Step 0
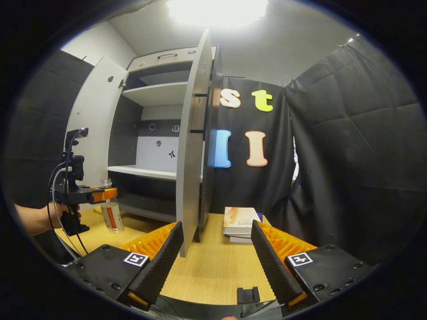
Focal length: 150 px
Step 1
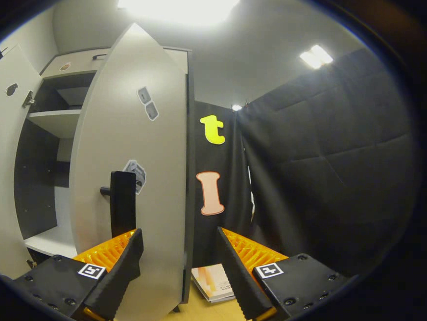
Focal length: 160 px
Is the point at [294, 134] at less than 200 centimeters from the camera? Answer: yes
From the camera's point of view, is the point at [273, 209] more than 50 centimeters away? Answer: yes
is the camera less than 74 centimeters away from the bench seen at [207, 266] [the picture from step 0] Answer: yes
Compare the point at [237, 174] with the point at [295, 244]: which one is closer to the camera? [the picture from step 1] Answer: the point at [295, 244]
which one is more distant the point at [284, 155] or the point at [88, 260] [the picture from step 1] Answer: the point at [284, 155]
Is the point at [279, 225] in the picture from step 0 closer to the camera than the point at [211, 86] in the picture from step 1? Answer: yes
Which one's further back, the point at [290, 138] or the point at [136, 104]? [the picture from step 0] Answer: the point at [290, 138]
